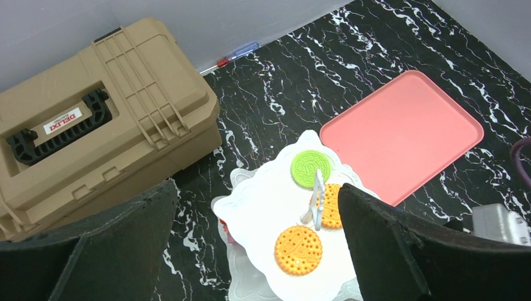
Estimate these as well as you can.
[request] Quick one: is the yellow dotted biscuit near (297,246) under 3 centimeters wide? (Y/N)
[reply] N.
